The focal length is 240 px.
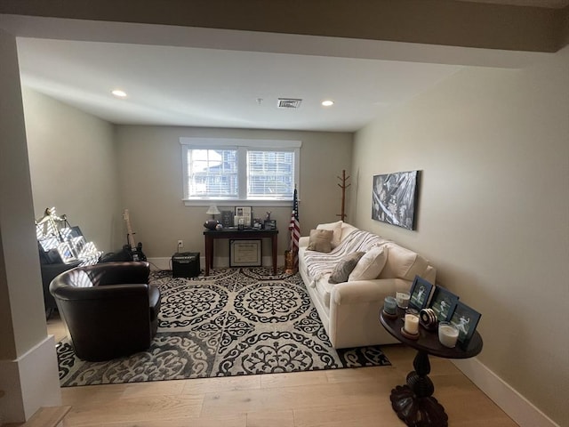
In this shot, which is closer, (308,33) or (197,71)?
(308,33)

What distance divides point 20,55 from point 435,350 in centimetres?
351

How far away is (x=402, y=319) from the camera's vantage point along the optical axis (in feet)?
5.40

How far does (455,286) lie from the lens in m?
2.06

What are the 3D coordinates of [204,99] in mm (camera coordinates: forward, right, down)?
(2771, -928, -1318)

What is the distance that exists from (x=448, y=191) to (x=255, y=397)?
227cm

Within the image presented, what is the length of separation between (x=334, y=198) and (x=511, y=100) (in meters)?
3.02

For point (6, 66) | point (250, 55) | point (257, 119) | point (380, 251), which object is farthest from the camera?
point (257, 119)

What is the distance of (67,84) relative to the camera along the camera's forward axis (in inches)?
94.7

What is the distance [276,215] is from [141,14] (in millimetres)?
3510

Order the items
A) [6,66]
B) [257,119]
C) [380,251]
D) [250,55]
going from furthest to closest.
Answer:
[257,119] > [380,251] > [250,55] > [6,66]

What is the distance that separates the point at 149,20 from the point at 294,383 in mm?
2391

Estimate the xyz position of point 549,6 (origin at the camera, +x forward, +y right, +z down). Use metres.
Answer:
(1.30, 1.43, -1.12)

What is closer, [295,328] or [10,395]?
[10,395]

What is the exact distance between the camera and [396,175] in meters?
2.89

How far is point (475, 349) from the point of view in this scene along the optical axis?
1345 mm

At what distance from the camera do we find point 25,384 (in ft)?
4.15

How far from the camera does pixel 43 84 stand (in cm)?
241

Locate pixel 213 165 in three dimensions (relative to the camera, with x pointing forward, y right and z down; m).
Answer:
(4.28, -1.26, -0.86)

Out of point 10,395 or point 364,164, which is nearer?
point 10,395

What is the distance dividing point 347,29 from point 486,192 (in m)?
1.52

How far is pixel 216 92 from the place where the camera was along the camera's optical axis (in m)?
2.56

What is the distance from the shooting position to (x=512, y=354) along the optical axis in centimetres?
160
